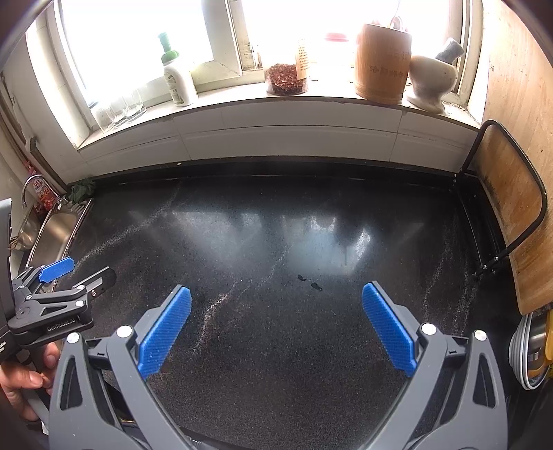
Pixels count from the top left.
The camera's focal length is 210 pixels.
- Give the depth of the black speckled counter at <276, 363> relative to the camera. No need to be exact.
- around 10 inches
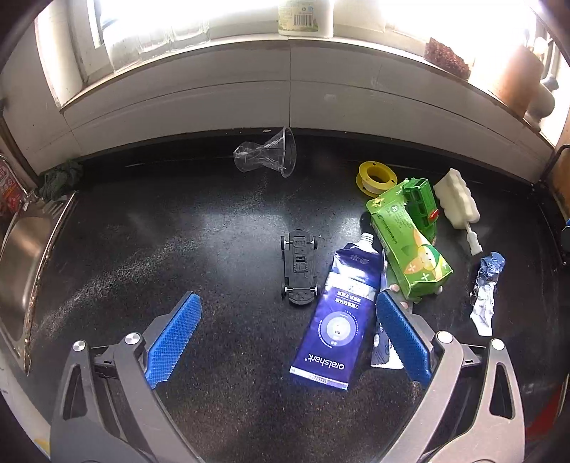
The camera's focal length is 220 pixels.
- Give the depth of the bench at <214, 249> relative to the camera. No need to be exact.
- around 9 inches
